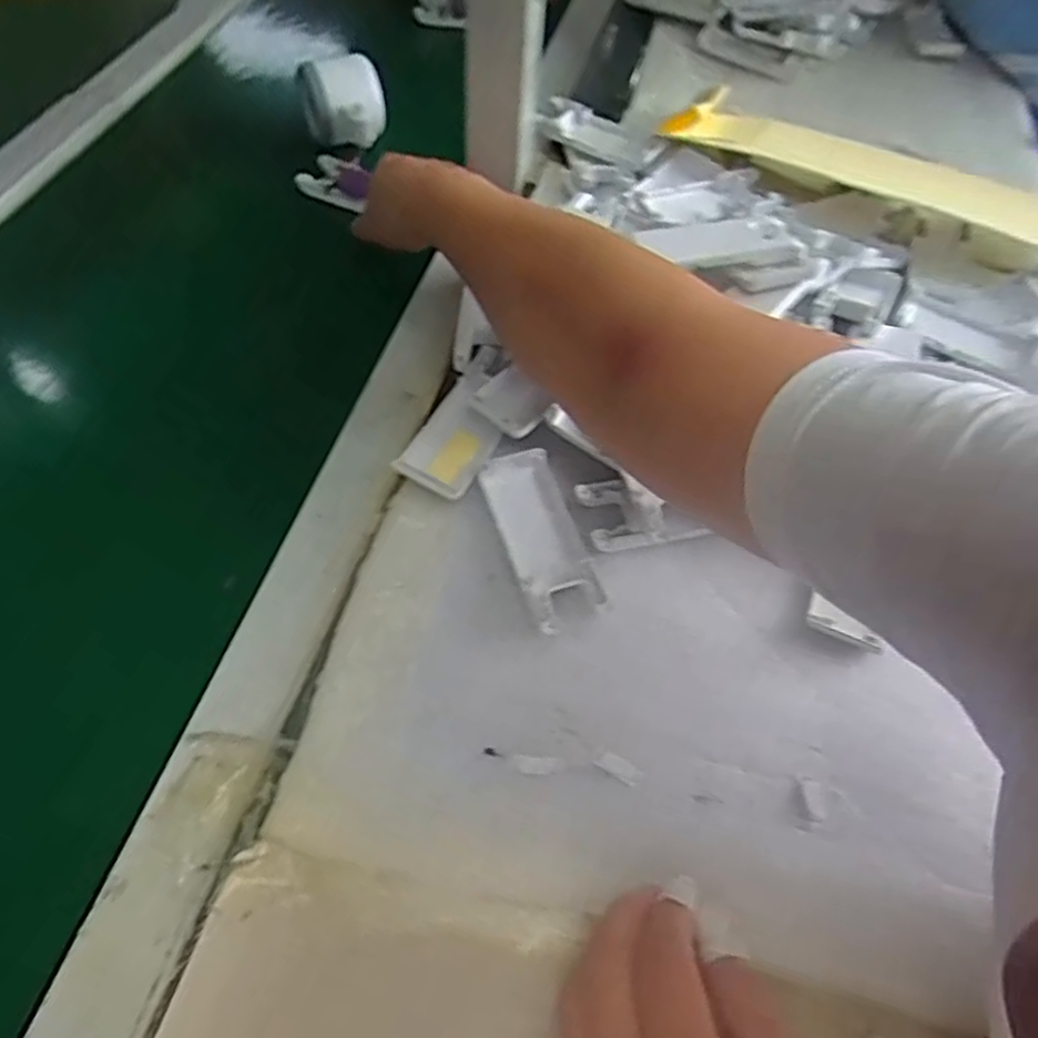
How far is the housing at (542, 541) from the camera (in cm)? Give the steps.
Opposite edges: (485, 464), (555, 631)
Actual size ~ 9.4 cm
Size in pixels = sqrt((555 - 485)**2 + (631 - 464)**2) = 181 px
Focal length ~ 730 px
Distance = focal length * actual size / size in pixels = 730 * 9.4 / 181 = 37.9 cm
